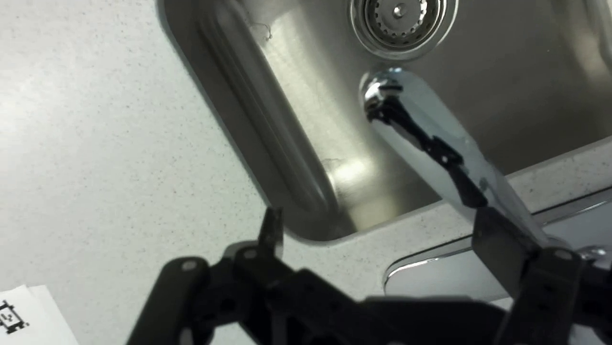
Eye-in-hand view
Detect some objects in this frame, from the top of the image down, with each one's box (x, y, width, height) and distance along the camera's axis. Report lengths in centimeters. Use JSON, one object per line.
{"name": "stainless steel sink", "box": [160, 0, 452, 241], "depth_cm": 39.0}
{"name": "metal sink strainer", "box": [350, 0, 108, 60], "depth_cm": 40.7}
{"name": "white paper", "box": [0, 286, 77, 59], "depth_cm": 40.5}

